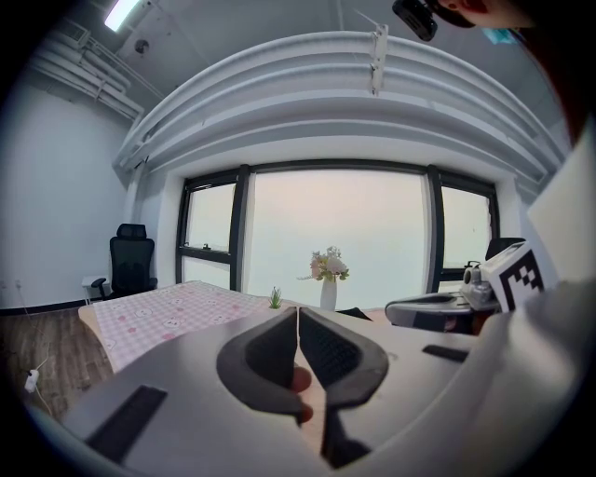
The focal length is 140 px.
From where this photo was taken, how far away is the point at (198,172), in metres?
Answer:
1.343
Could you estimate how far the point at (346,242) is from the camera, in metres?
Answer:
1.080
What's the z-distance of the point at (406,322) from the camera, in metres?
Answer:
0.128
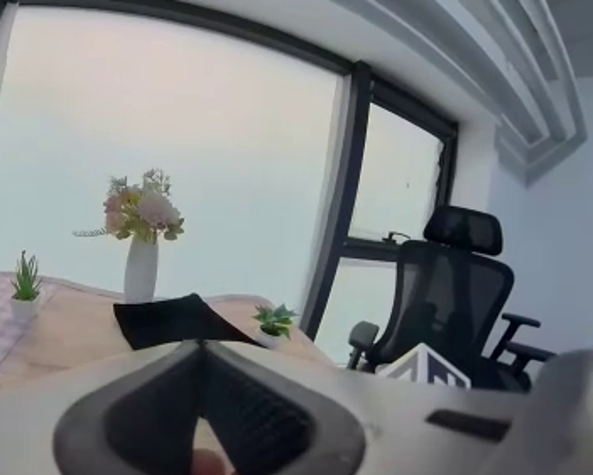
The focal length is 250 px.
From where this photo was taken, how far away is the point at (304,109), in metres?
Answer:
1.144
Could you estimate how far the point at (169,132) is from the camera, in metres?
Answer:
0.860
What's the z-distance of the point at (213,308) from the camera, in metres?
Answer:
0.655
